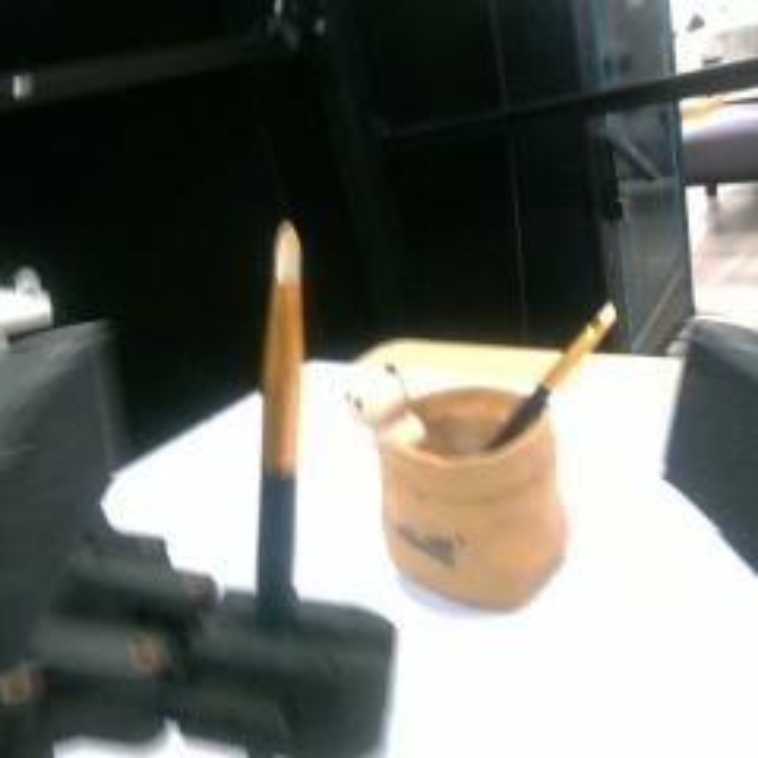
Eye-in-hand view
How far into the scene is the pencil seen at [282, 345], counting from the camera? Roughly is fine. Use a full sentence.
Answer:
From where the picture was taken, the pencil seen at [282, 345] is about 12 cm away.
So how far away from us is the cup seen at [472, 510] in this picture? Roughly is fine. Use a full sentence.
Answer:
Looking through the camera, the cup seen at [472, 510] is about 27 cm away.
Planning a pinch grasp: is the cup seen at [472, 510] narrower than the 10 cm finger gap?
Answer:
Yes.
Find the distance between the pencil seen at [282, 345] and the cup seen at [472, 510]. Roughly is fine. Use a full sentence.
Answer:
The direct distance between the pencil seen at [282, 345] and the cup seen at [472, 510] works out to 17 cm.
